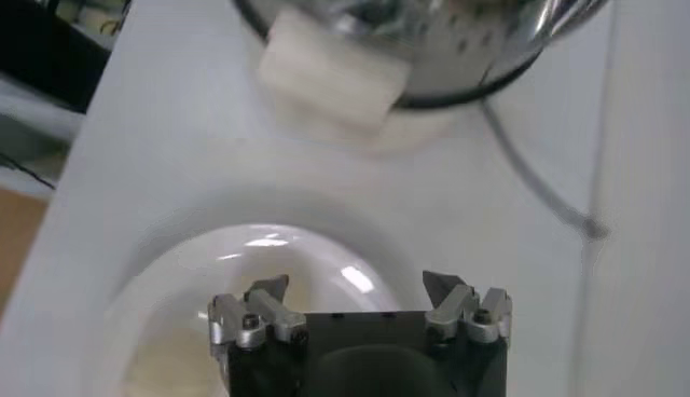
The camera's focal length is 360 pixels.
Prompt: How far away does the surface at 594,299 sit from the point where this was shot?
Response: about 43.0 cm

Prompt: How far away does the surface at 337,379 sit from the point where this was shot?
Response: about 12.1 cm

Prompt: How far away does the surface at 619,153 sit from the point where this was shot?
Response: about 46.8 cm

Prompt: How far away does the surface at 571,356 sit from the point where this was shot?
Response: about 41.4 cm

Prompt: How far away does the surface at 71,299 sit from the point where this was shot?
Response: about 34.1 cm

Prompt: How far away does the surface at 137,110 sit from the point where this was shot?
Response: about 37.8 cm

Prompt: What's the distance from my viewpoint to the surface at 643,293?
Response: about 44.2 cm

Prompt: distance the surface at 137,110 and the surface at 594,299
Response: about 57.3 cm

